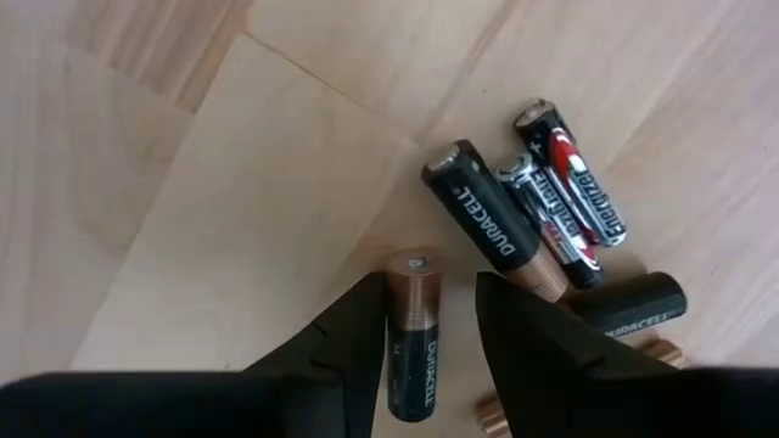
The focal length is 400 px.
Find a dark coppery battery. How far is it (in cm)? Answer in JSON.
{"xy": [412, 269], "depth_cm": 9.3}
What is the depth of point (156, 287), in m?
0.09
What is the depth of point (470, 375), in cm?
11.4
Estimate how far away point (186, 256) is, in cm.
8.9
